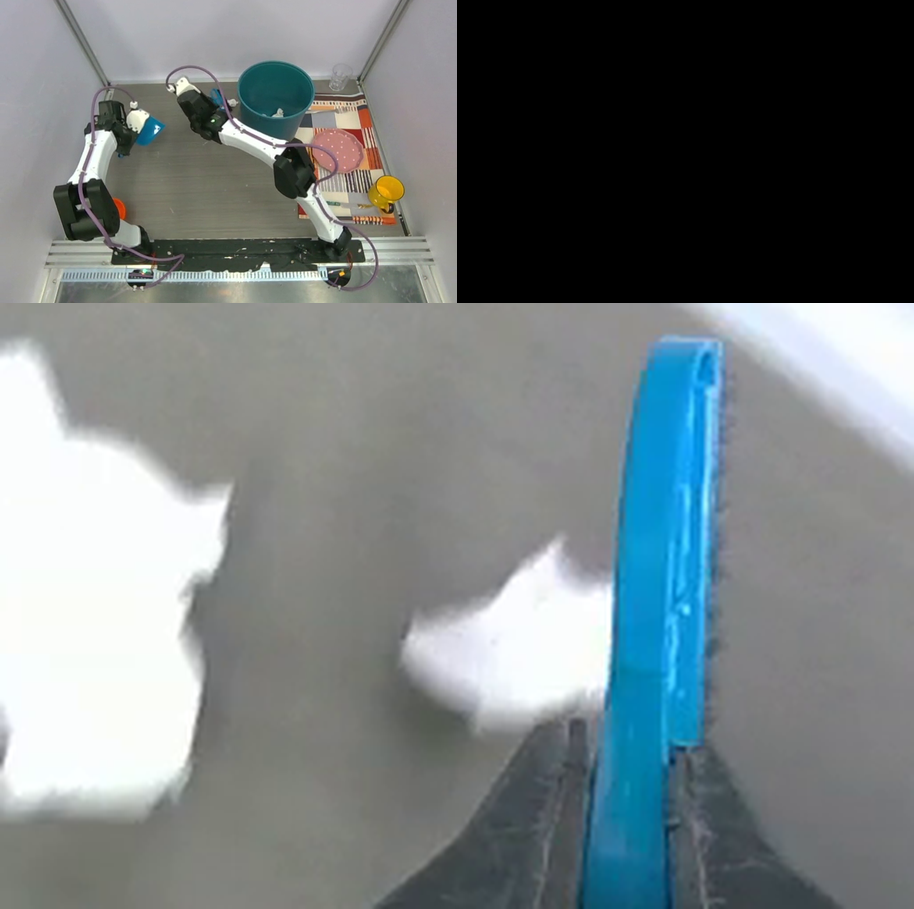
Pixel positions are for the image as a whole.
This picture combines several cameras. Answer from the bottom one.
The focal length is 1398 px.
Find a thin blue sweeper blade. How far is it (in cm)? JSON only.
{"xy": [656, 563], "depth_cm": 15.4}
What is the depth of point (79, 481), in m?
0.306
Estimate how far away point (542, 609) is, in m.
0.373
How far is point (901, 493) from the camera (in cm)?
48.9
